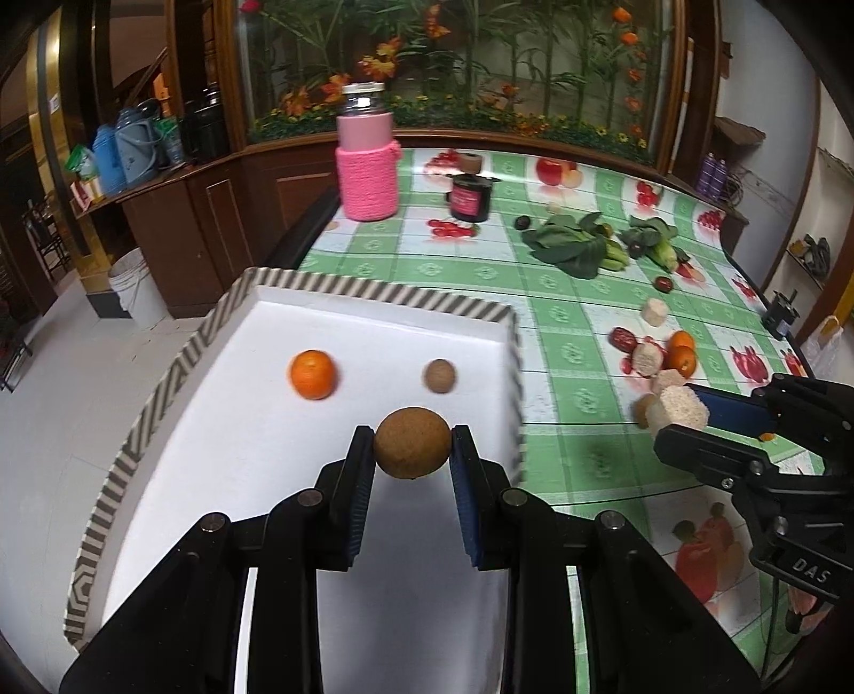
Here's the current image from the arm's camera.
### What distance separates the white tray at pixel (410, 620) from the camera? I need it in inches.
Approximately 4.8 in.

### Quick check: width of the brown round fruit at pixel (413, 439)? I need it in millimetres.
Approximately 26 mm.

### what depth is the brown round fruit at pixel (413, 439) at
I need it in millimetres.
Approximately 104 mm.

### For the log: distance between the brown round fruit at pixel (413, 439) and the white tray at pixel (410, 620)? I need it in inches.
Approximately 4.2 in.

